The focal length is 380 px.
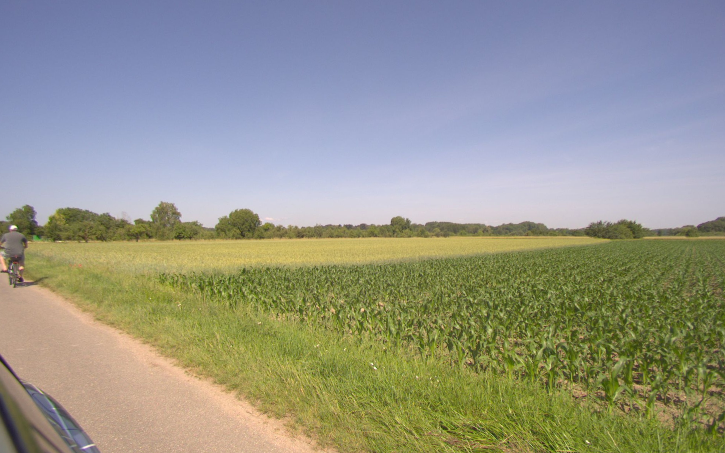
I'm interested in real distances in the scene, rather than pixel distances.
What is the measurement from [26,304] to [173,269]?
9.58m

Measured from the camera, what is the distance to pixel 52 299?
8.96 metres

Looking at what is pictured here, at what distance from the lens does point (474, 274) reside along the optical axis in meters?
18.1

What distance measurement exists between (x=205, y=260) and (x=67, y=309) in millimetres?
11943

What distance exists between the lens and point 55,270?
49.9 feet

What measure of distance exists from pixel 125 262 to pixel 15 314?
38.3 ft

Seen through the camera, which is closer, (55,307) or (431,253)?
(55,307)

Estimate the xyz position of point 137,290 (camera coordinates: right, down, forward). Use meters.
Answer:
(-5.14, 1.43, 8.61)

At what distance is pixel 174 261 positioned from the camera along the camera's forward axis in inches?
749

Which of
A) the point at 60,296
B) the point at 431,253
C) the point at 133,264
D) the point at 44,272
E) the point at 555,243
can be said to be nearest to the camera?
the point at 60,296

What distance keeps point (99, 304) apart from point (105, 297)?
1.18 feet

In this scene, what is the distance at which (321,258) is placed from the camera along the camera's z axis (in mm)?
24809

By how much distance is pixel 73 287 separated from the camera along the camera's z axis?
968 cm

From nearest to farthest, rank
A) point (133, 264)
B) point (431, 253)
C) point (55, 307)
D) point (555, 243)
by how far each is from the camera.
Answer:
point (55, 307) < point (133, 264) < point (431, 253) < point (555, 243)

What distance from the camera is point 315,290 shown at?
14.4 m

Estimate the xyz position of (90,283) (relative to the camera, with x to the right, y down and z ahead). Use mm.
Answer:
(-7160, 1471, 9880)

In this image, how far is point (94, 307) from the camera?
24.4 feet

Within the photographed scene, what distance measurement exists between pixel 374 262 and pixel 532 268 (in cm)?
993

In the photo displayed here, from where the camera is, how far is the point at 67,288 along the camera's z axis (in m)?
9.78

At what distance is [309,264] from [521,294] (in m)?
13.3

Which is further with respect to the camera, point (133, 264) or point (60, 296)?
point (133, 264)

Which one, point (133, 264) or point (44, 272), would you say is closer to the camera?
point (44, 272)

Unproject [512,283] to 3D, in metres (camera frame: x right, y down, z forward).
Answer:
(5.44, 2.00, 13.79)
